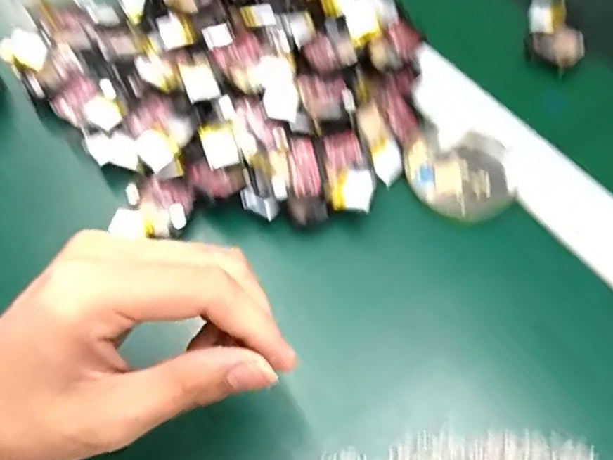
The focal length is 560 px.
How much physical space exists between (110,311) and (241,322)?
0.140 ft

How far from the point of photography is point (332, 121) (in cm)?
33.3

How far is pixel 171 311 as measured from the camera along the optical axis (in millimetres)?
181

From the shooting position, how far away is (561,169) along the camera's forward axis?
0.34m

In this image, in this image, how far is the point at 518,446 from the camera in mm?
256

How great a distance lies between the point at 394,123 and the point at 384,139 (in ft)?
0.05

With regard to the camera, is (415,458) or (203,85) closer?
(415,458)

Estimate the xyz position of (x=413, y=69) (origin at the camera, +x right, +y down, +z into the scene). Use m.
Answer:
(0.071, -0.106, 0.369)

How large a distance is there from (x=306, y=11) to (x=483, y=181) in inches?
6.67

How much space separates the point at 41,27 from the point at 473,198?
1.064 ft

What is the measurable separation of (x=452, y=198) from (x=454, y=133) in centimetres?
4.9

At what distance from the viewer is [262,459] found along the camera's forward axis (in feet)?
1.01

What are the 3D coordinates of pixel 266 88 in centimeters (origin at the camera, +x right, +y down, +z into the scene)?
(-2.4, -8.3, 32.9)

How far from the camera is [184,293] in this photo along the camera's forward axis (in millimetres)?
181

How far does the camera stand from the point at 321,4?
395 millimetres

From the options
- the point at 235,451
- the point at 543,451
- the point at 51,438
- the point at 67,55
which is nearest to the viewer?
the point at 51,438

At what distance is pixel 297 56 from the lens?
364 millimetres

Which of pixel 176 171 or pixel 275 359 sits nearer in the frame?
pixel 275 359

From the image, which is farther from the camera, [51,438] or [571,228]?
[571,228]

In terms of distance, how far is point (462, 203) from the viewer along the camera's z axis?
0.33 meters

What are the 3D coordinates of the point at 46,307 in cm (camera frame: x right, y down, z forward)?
(-8.0, 2.4, 17.2)

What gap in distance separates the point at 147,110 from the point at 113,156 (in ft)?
0.12

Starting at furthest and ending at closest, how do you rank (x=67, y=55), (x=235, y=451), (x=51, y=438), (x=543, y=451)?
(x=67, y=55), (x=235, y=451), (x=543, y=451), (x=51, y=438)
